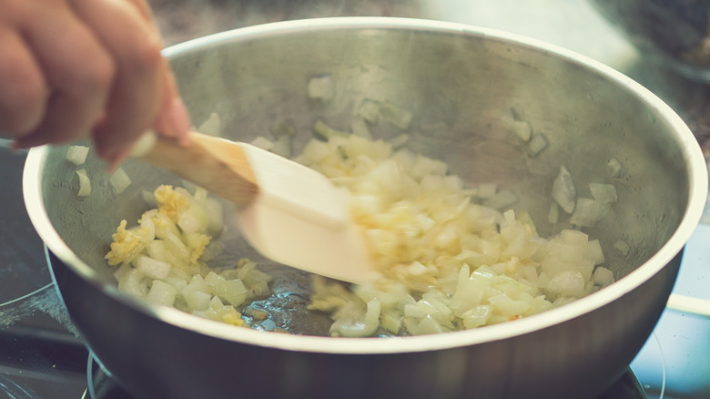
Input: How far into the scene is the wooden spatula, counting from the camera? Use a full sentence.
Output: From the viewpoint of this photo, the wooden spatula is 36.6 cm away.
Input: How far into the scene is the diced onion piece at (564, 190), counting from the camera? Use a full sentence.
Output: From the viewpoint of this photo, the diced onion piece at (564, 190) is 43.8 cm away.
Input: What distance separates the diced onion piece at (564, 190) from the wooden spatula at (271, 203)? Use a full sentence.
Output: The estimated distance from the wooden spatula at (271, 203) to the diced onion piece at (564, 190) is 14.5 cm.
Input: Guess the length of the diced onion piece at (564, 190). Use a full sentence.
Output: The overall length of the diced onion piece at (564, 190) works out to 2.1 cm.
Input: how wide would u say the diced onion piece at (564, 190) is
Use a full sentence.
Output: Measured across, the diced onion piece at (564, 190) comes to 1.0 cm.
